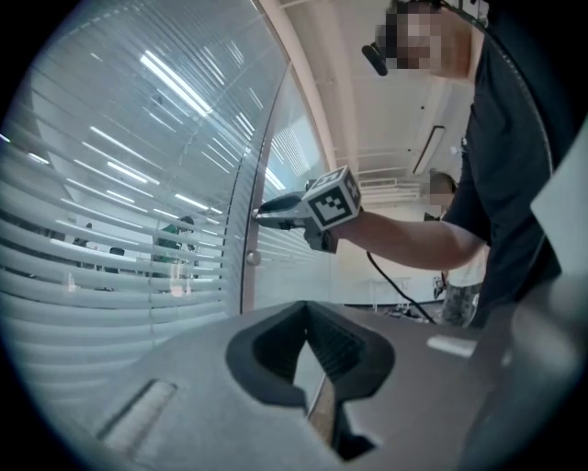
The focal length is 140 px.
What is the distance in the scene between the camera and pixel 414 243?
0.694 ft

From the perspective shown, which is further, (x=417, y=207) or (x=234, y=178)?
(x=417, y=207)

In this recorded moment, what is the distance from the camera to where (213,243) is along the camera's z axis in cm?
22.1

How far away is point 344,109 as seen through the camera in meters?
1.763

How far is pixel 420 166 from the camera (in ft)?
6.193

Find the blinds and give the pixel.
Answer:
(110,229)

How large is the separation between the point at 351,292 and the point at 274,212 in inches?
126.02

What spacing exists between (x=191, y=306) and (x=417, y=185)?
404.8 cm

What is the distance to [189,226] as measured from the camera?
0.184 metres

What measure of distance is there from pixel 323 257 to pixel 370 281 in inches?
92.81

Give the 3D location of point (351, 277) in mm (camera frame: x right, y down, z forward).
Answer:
(1226, 991, 2942)

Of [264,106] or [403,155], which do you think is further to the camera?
[403,155]

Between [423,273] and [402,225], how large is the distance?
11.497 feet

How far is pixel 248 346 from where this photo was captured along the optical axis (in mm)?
49

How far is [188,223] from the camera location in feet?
0.597

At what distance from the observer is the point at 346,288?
2918 millimetres

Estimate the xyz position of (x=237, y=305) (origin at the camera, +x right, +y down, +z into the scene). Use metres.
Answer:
(-0.115, 0.139, 0.237)

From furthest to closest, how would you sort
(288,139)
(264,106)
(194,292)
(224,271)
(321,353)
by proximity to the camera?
(288,139)
(264,106)
(224,271)
(194,292)
(321,353)
